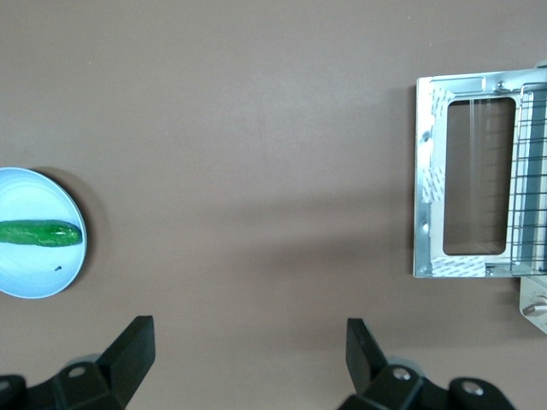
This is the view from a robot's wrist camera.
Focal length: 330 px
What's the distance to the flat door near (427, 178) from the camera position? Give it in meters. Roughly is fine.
~0.47 m

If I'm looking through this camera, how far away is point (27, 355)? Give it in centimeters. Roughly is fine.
~62 cm

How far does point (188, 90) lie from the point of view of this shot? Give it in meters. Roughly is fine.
~0.51 m

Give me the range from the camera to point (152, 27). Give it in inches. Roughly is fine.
~20 in

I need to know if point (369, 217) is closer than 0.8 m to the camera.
yes

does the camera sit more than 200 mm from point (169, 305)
yes

